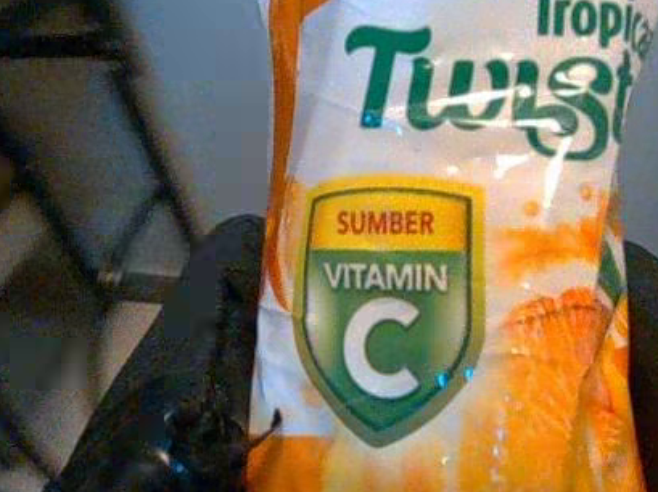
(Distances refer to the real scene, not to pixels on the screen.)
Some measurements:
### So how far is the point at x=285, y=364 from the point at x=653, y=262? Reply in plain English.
A straight line from the point at x=285, y=364 to the point at x=653, y=262 would be 4.9 centimetres long.

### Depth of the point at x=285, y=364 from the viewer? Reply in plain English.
The distance between the lens and the point at x=285, y=364 is 6.4 centimetres.

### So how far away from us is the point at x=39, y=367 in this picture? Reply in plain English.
The point at x=39, y=367 has a depth from the camera of 93.3 centimetres.

